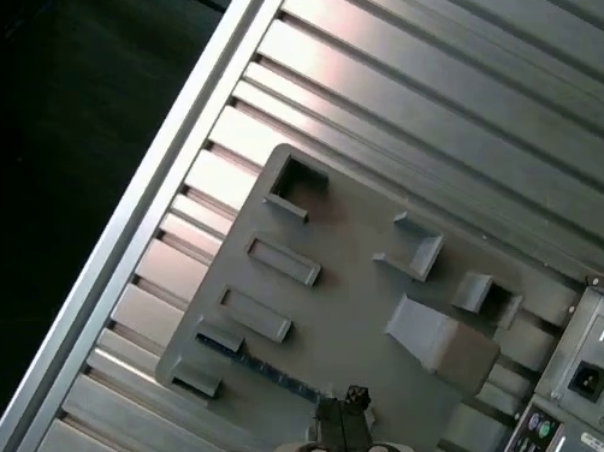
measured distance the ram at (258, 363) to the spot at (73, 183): 102.1 cm
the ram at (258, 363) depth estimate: 35.5 cm
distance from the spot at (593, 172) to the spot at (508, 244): 9.1 cm
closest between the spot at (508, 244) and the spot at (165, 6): The spot at (508, 244)
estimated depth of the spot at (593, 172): 37.6 cm
